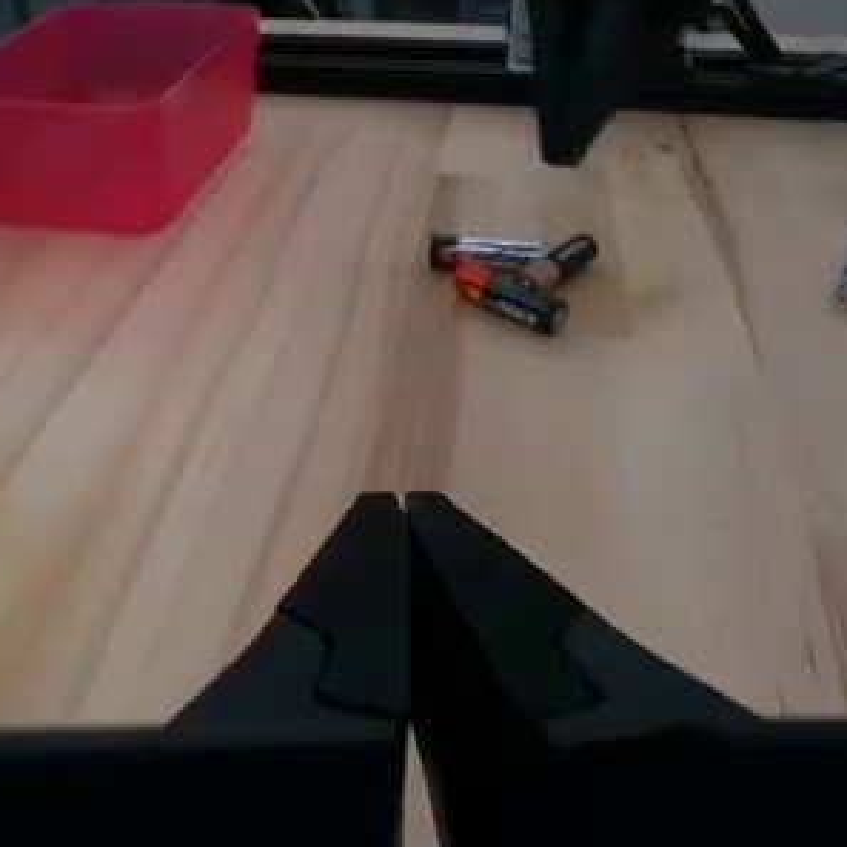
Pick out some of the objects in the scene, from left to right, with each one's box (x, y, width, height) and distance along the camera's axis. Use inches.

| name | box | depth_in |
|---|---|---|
| battery | [428, 231, 117, 40] | 16.2 |
| battery | [453, 262, 115, 75] | 14.9 |
| battery | [519, 234, 80, 57] | 15.9 |

